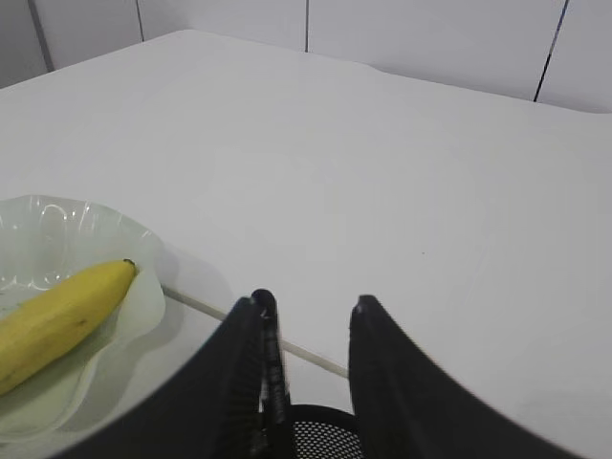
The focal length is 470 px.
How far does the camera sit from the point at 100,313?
0.31 m

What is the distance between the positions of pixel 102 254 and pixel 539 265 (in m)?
0.36

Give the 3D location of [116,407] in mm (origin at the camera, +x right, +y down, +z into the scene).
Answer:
(-117, 120, 288)

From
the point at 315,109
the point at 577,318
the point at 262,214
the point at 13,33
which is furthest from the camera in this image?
the point at 13,33

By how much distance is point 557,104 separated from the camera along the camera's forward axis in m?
0.71

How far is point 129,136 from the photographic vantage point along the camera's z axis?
591 mm

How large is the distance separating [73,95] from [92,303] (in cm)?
49.2

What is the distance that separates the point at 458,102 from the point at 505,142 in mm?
129

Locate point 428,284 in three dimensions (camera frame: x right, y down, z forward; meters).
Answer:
(0.099, 0.060, 0.384)

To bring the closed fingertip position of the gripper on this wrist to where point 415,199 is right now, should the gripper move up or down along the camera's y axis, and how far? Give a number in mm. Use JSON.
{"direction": "up", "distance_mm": 38}

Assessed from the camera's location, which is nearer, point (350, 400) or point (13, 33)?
point (350, 400)

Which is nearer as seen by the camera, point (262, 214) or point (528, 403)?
point (528, 403)

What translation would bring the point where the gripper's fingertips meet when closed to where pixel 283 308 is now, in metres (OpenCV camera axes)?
(-0.018, 0.049, 0.239)

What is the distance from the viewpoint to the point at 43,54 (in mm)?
1293

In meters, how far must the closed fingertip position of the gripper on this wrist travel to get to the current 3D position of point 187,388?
0.05

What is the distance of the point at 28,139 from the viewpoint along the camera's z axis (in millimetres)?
575

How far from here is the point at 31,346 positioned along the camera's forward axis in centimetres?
28.4

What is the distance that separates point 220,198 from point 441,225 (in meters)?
0.22

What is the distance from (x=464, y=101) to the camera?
70.4 centimetres

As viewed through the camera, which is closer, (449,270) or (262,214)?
(449,270)

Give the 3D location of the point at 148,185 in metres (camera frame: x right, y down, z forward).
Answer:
(-0.168, -0.026, 0.497)

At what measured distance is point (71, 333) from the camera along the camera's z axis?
29.9 centimetres

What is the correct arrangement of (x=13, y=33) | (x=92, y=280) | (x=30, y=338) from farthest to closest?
(x=13, y=33) > (x=92, y=280) > (x=30, y=338)

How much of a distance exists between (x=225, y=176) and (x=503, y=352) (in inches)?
12.78

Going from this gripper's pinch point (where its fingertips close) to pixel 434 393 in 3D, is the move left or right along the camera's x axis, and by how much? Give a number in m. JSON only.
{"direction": "right", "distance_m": 0.021}

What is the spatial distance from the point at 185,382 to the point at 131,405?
0.25 metres

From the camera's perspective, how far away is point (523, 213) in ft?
1.54
